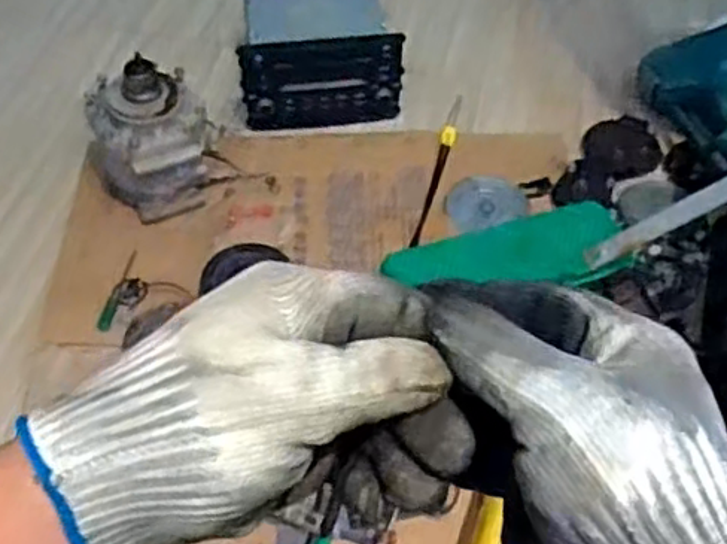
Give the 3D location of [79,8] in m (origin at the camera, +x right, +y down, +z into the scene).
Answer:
(-0.458, -0.426, 1.434)

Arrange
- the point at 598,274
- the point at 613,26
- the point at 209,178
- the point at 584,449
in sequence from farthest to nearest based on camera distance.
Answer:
the point at 613,26
the point at 209,178
the point at 598,274
the point at 584,449

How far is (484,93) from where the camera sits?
1.28m

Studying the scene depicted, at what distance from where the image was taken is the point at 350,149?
120.2cm

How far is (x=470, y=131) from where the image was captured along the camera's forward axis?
122.0cm

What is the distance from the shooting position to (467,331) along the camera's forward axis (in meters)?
0.29

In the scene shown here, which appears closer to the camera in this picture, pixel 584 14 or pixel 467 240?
pixel 467 240

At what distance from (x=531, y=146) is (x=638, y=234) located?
1.227 feet

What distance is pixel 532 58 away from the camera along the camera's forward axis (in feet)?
4.35

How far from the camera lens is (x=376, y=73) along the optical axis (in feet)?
3.85

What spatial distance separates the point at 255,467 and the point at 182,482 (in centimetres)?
2.1

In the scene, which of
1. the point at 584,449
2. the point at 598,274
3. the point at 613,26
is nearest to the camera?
the point at 584,449

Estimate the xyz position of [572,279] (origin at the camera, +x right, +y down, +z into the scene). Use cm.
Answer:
(22.7, 0.8, 97.2)

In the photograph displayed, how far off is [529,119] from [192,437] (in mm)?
1056

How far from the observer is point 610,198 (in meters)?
1.11

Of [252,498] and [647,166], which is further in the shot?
[647,166]

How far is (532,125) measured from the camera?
1.24m

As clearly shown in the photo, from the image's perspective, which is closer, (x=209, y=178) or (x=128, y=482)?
(x=128, y=482)

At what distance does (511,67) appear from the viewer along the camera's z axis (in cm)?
131.7

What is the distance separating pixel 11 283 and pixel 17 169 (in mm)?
199

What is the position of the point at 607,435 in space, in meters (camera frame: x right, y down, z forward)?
(0.069, 0.046, 0.254)

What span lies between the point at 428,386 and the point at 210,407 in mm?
73

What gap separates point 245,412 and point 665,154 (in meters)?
1.04
